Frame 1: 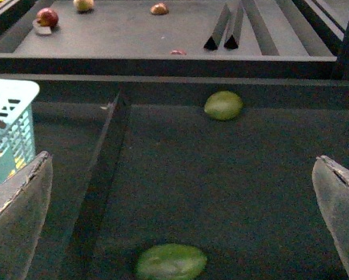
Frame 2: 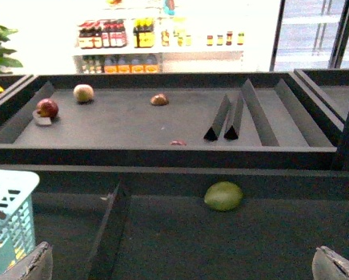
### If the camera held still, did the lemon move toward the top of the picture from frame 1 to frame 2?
No.

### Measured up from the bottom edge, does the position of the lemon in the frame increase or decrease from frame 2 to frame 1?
Increase.

